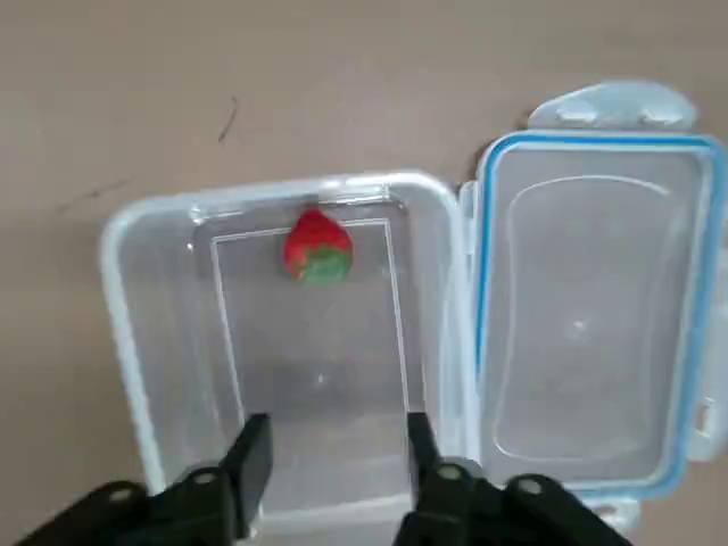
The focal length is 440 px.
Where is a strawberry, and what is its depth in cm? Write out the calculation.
Position in the image: (316, 243)
Opposite edges: (290, 231), (346, 273)
Span in pixels = sqrt((346 - 290)**2 + (273 - 231)**2) = 70 px
Physical span ~ 3.1 cm
Distance from the camera = focal length * physical span / span in pixels = 440 * 3.1 / 70 = 19.5 cm
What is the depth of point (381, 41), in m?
0.21
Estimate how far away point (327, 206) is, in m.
0.21
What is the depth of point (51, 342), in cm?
22.3
